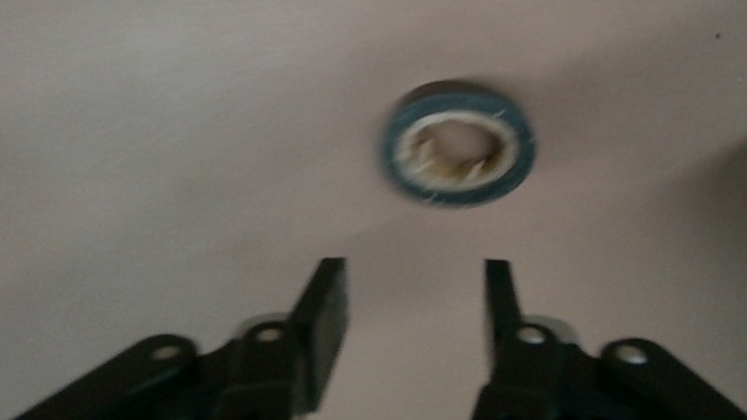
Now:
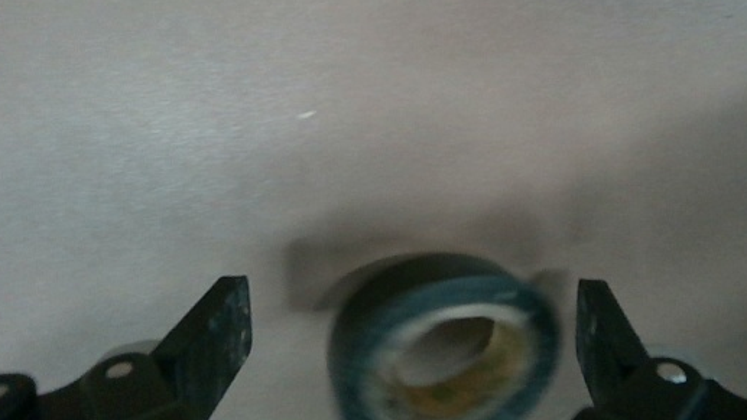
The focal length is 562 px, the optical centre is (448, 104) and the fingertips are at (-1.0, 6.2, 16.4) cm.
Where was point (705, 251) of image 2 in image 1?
[668, 88]
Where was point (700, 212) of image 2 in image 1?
[665, 60]
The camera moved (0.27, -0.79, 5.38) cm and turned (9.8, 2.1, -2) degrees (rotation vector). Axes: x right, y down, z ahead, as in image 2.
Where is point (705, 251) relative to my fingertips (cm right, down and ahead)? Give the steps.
In image 1: (668, 88)
Lens distortion: small
With the camera's turn undone = (668, 88) rotated by (-9.8, -2.1, 2) degrees = (646, 192)
Parallax in x = 646 - 705 = -59 px
Pixels from centre = 646 - 448 = 198 px
Depth = (focal length * move right - pixels from centre * move ahead) / parallax = (562 * 0.27 - 198 * 5.38) / (-59) = (151.74 - 1065.24) / (-59) = -913.5 / (-59) = 15.5 cm
Right of the camera = (x - centre x) * depth / focal length = (705 - 448) * 15.5 / 562 = 7.1 cm
Down from the camera = (y - centre y) * depth / focal length = (251 - 104) * 15.5 / 562 = 4.1 cm
From the fingertips = (right, down, depth) - fingertips = (7.1, 4.1, 15.5) - (-1.0, 6.2, 16.4) = (8.1, -2.1, -0.9) cm
Between the fingers? no
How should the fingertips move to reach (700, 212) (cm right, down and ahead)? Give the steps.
In image 1: (665, 60)
Lens distortion: small
With the camera's turn undone = (665, 60) rotated by (-9.8, -2.1, 2) degrees = (642, 163)
Parallax in x = 642 - 700 = -58 px
Pixels from centre = 642 - 448 = 194 px
Depth = (focal length * move right - pixels from centre * move ahead) / parallax = (562 * 0.27 - 194 * 5.38) / (-58) = (151.74 - 1043.72) / (-58) = -891.98 / (-58) = 15.4 cm
Right of the camera = (x - centre x) * depth / focal length = (700 - 448) * 15.4 / 562 = 6.9 cm
Down from the camera = (y - centre y) * depth / focal length = (212 - 104) * 15.4 / 562 = 3.0 cm
From the fingertips = (right, down, depth) - fingertips = (6.9, 3.0, 15.4) - (-1.0, 6.2, 16.4) = (7.9, -3.2, -1.0) cm
Between the fingers? no
